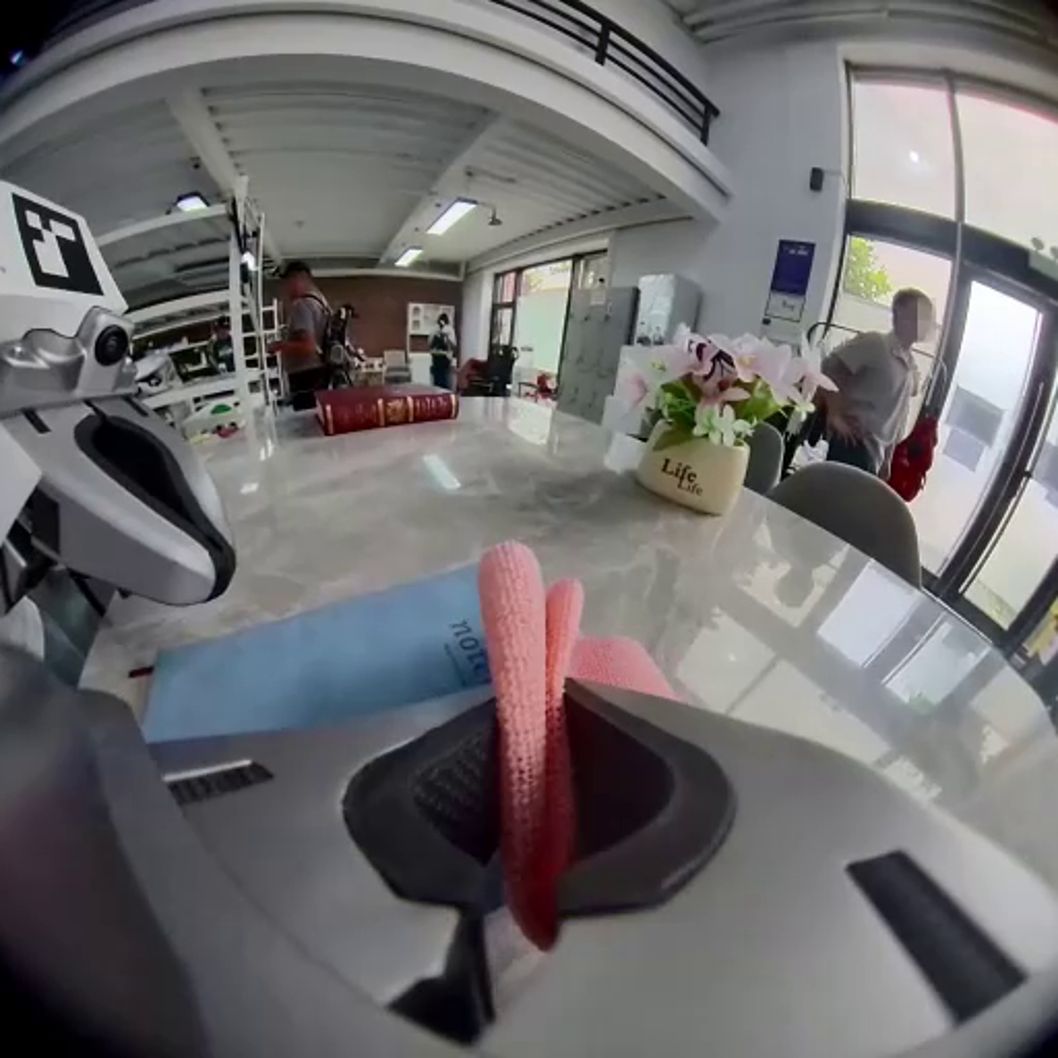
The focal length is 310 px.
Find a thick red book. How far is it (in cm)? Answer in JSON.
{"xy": [354, 410], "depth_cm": 40.4}
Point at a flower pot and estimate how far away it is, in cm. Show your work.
Location: (699, 476)
Edge pixels: (646, 455), (741, 485)
Size in pixels = √((741 − 646)² + (485 − 455)²) = 100 px
Real size ≈ 10.9 cm
Depth = focal length × real size / size in pixels = 310 × 10.9 / 100 = 33.8 cm
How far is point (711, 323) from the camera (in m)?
2.344
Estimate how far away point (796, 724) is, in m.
0.120
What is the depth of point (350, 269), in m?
3.989
